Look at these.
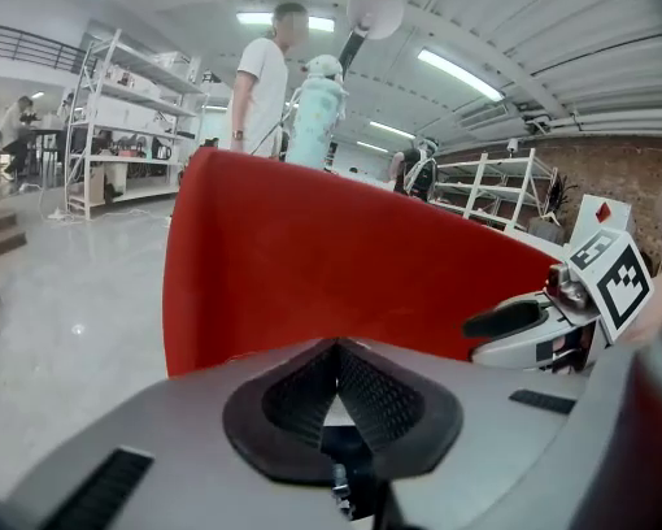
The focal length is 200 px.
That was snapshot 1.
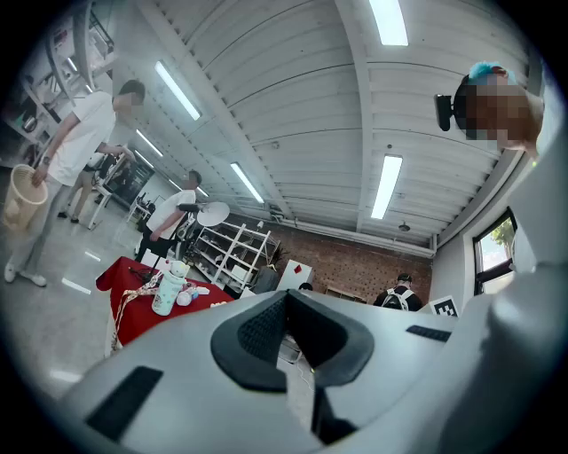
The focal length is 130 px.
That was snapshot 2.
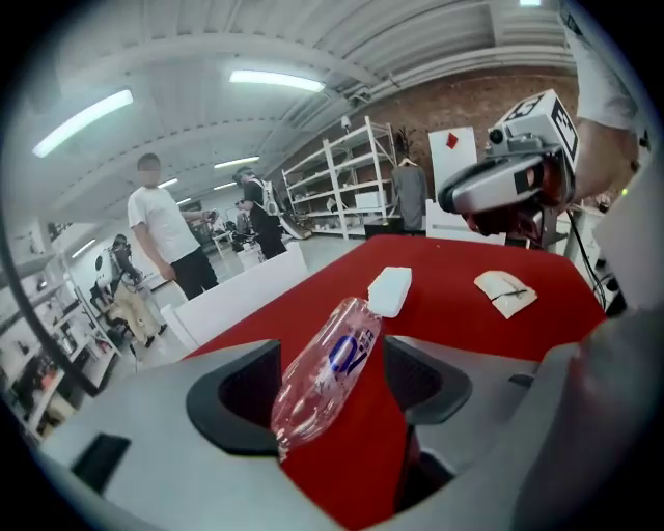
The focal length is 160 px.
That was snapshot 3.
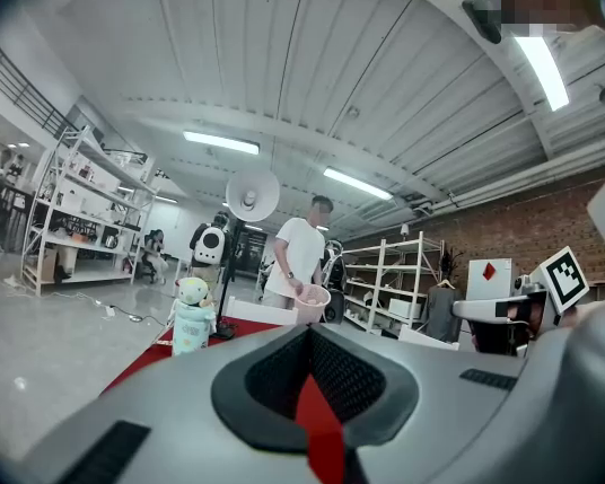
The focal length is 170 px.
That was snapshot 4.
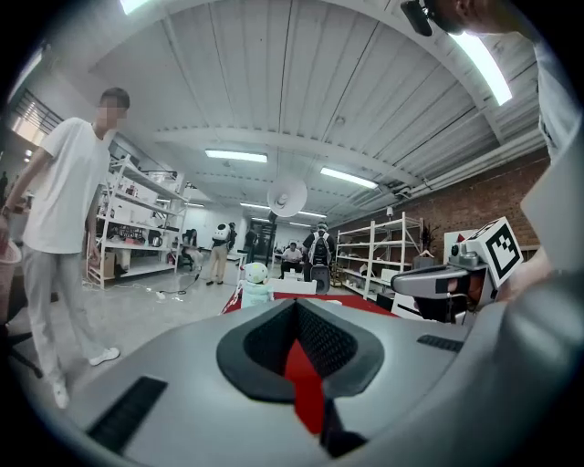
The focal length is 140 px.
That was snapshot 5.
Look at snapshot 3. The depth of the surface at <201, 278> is 119 cm.
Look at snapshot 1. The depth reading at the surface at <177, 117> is 235 cm.
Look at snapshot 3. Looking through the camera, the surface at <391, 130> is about 208 cm away.
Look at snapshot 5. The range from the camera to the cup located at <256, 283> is 33 cm.
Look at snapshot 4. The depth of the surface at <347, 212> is 461 cm.
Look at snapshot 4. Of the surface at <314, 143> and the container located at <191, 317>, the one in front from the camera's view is the container located at <191, 317>.
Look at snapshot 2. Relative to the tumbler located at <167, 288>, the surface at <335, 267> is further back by 260 cm.
